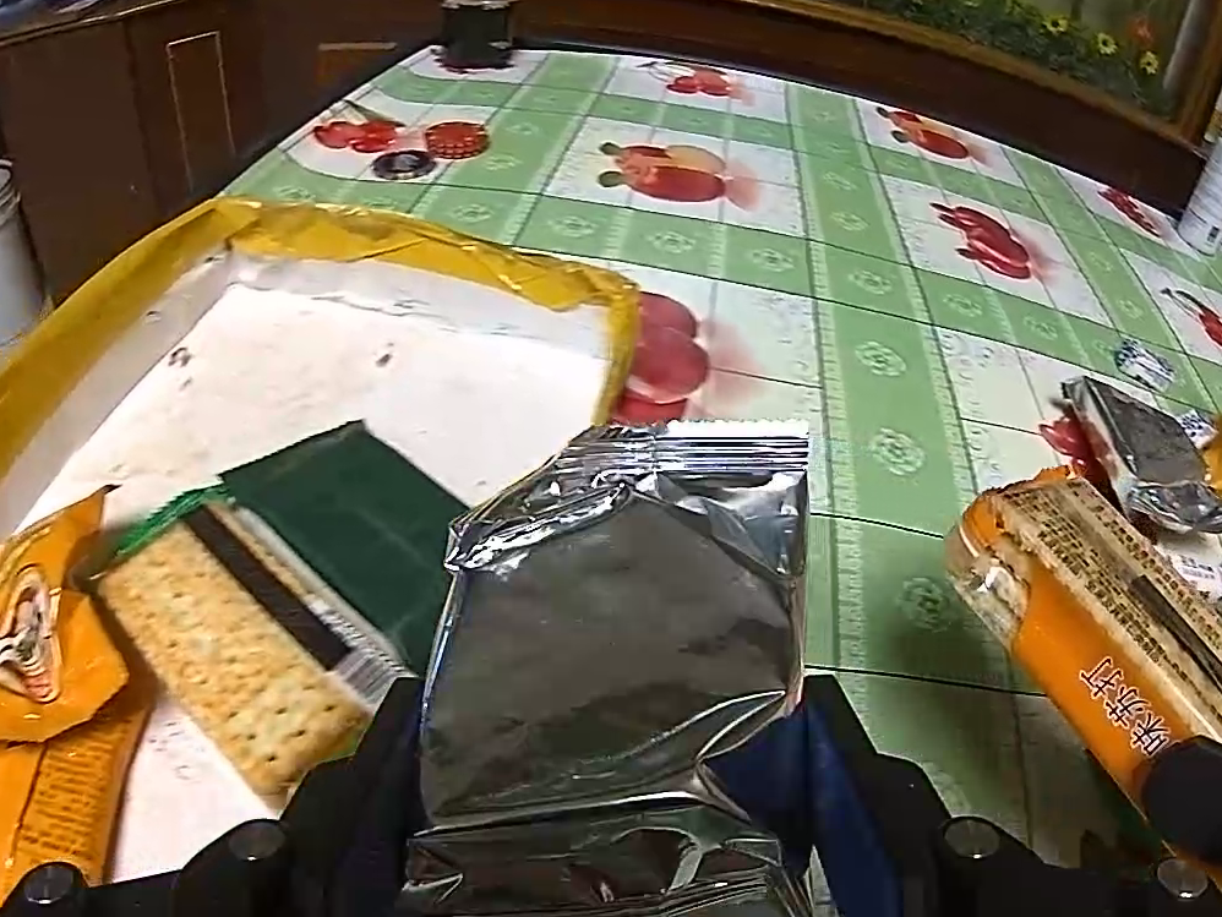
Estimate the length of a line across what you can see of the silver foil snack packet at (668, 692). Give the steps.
Real span ≈ 5.7 cm
Edge pixels: (423, 696), (803, 690)
Span in pixels = √((803 − 423)² + (696 − 690)²) = 380 px
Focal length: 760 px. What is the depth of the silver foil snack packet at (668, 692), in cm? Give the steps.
Distance from the camera = focal length × real span / span in pixels = 760 × 5.7 / 380 = 11.4 cm
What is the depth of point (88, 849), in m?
0.132
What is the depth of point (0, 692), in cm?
14.1
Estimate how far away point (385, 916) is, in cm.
8.3
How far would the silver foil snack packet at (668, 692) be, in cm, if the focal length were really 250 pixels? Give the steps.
Distance from the camera = focal length × real span / span in pixels = 250 × 5.7 / 380 = 3.8 cm
